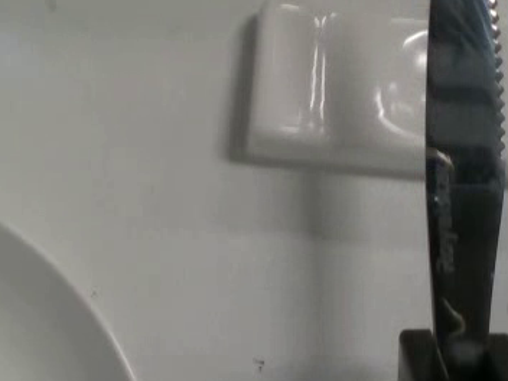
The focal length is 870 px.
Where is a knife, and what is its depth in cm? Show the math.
Location: (463, 62)
Edges: (426, 123), (501, 123)
Size in pixels = 501 − 426 = 75 px
Actual size ≈ 1.4 cm
Depth = focal length × actual size ÷ size in pixels = 870 × 1.4 ÷ 75 = 16.2 cm
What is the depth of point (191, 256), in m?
0.243
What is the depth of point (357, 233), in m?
0.249
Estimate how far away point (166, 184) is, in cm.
24.3
